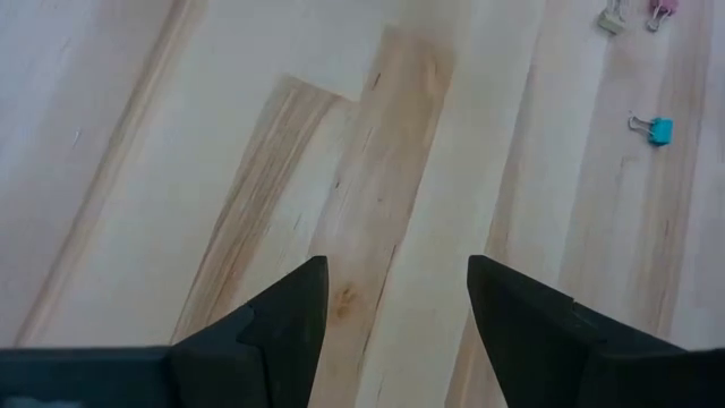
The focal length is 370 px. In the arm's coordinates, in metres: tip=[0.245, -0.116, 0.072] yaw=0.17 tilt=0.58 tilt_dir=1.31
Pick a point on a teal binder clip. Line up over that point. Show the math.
Teal binder clip: pixel (658, 128)
Where the gripper would land: (348, 271)
Offset right in the picture ≈ 0.189 m
Offset up in the picture ≈ 0.086 m
Picture right, in the arm's axes = (cos(yaw), sin(yaw)) = (cos(0.17), sin(0.17)) = (0.986, 0.169)
Picture up, in the arm's axes = (-sin(yaw), cos(yaw)) = (-0.169, 0.986)
Move = offset right × picture right + offset up × picture up = 0.189 × (0.986, 0.169) + 0.086 × (-0.169, 0.986) = (0.172, 0.117) m
Target = tip + move = (0.245, -0.116) + (0.172, 0.117) = (0.417, 0.001) m
Length of the move = √(0.172² + 0.117²) = 0.208 m
Already lined up (within 0.02 m)? 0.208 ≥ 0.02, so no
